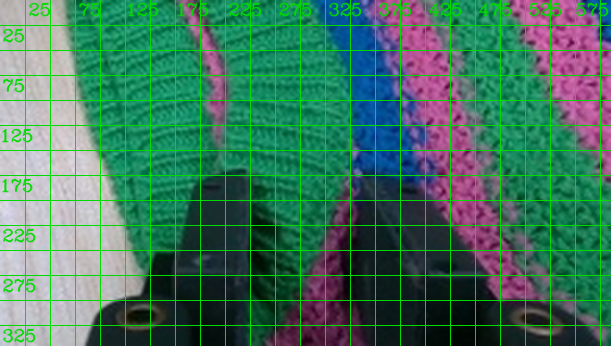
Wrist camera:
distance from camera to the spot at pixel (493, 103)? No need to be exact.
121 millimetres from the camera.
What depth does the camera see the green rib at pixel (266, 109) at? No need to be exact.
Roughly 97 millimetres from the viewpoint.
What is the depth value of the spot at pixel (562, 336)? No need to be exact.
Approximately 65 millimetres.
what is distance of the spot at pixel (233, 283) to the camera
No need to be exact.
Close to 67 millimetres.
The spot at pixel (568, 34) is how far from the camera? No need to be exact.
It's 124 millimetres away.
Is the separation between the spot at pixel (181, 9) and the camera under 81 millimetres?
Nope
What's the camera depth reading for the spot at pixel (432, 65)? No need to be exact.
Roughly 124 millimetres.
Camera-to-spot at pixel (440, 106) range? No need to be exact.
It's 121 millimetres away.
